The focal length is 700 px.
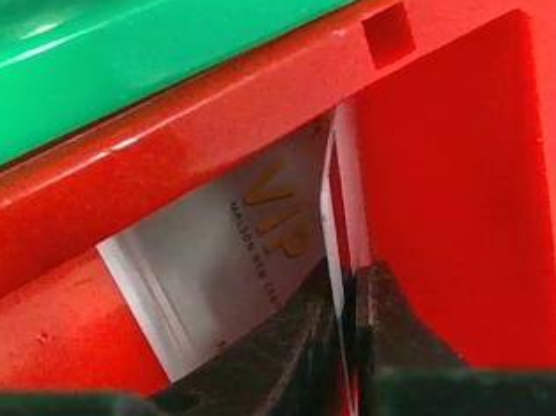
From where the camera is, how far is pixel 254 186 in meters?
0.159

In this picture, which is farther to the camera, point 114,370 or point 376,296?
point 114,370

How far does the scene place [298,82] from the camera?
83 mm

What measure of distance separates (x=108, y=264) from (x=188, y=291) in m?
0.018

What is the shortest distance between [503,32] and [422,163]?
45 millimetres

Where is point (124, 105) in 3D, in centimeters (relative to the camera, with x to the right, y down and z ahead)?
(-1.6, -1.1, 7.6)

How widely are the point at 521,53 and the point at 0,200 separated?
0.249ft

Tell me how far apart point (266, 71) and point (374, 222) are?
0.102 metres

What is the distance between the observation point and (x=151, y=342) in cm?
17.0

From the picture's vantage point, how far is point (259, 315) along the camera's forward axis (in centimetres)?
17.3

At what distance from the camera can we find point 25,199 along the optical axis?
2.82 inches

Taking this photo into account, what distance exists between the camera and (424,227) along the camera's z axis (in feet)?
0.521

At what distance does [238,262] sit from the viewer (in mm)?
165

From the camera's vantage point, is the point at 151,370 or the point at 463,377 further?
the point at 151,370

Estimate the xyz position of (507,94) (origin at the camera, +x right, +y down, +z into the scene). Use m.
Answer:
(0.038, -0.019, 0.112)

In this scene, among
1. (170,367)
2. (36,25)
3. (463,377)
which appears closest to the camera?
(463,377)

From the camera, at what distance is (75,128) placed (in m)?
0.074
